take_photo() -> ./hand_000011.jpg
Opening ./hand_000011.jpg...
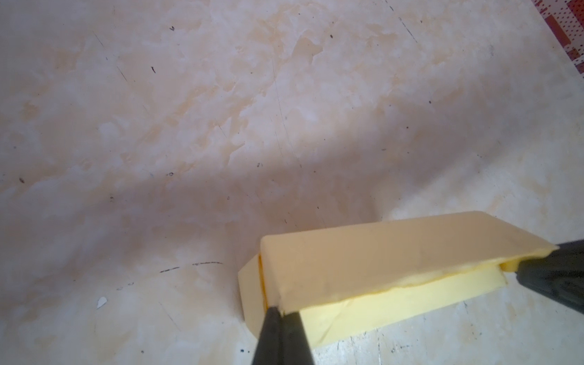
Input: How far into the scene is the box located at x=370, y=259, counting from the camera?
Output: Around 11.4 cm.
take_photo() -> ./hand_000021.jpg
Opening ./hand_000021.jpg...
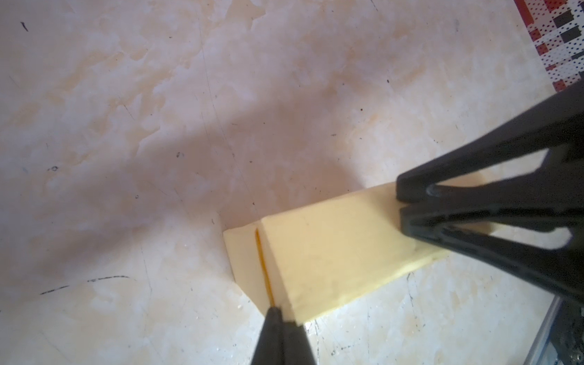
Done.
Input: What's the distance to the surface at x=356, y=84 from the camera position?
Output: 26.9 cm or so.
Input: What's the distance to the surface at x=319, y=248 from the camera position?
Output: I'd estimate 9.6 cm.
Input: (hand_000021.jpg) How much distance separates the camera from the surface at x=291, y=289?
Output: Its depth is about 8.4 cm.
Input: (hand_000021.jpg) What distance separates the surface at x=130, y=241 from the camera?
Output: The depth is 16.2 cm.
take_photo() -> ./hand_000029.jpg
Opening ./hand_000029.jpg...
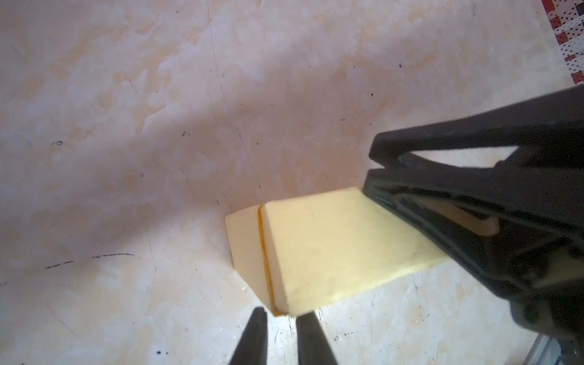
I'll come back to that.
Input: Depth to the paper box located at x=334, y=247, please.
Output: It's roughly 9.6 cm from the lens.
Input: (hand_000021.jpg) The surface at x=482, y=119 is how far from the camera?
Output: Roughly 35.6 cm.
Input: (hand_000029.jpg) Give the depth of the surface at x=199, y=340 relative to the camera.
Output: It's 16.8 cm away.
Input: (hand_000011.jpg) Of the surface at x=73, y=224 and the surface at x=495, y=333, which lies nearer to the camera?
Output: The surface at x=73, y=224, it seems.
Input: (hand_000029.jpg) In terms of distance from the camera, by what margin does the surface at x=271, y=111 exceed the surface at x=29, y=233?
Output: The gap is 7.3 cm.
